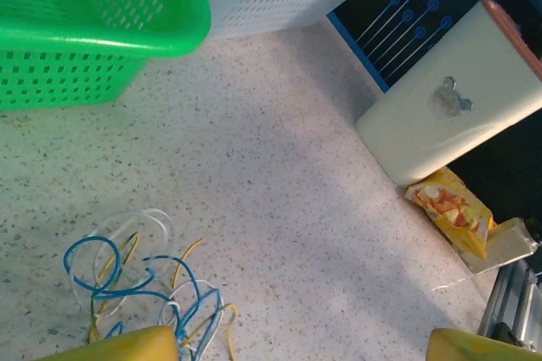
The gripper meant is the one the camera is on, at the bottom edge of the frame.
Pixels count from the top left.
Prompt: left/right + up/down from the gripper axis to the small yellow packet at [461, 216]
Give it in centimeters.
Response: right 20.8 cm, down 14.1 cm

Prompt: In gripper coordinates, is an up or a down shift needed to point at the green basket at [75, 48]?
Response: up

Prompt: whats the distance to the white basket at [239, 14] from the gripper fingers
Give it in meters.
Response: 0.348 m

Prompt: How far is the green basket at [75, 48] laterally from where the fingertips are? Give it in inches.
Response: left 4.4 in

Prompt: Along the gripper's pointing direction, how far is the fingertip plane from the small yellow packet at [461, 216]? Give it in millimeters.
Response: 353 mm

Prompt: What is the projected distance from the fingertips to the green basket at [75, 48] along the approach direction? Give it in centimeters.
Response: 12.1 cm

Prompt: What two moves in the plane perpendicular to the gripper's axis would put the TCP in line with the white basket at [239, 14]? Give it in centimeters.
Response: left 6.3 cm, up 8.9 cm

